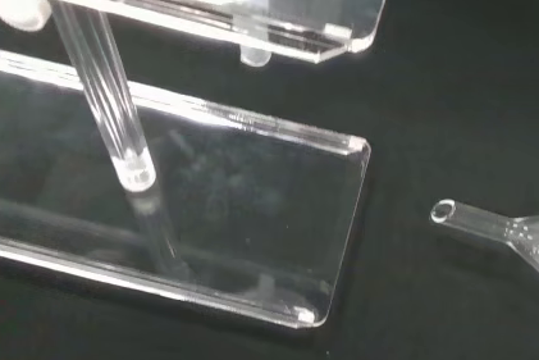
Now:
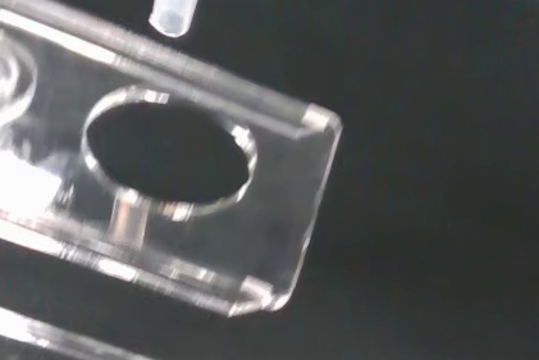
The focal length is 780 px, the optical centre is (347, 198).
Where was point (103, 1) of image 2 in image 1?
out of view
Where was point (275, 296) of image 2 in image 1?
[357, 39]
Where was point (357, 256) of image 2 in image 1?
out of view
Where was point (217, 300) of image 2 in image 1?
[300, 52]
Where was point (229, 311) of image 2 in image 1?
[317, 59]
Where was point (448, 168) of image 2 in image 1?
out of view
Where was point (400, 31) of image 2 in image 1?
out of view
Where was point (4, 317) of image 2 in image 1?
[161, 94]
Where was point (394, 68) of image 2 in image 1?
out of view
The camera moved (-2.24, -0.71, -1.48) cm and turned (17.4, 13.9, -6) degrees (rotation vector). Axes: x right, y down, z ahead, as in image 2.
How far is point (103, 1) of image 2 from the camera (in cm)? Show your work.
In image 1: out of view, so can't triangulate
Estimated depth ≈ 55.0 cm
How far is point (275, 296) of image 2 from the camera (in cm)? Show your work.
In image 1: (357, 39)
Lens distortion: small
With the camera's turn undone = (357, 39) rotated by (-17.4, -13.9, 6) degrees = (169, 270)
Shift in x = 169 - 275 = -106 px
Pixels from centre = 169 - 347 = -178 px
Depth = (focal length * move right - pixels from centre * move ahead) / shift = (780 * (-2.24) - (-178) * (-1.48)) / (-106) = (-1747.2 - 263.44) / (-106) = -2010.64 / (-106) = 19.0 cm
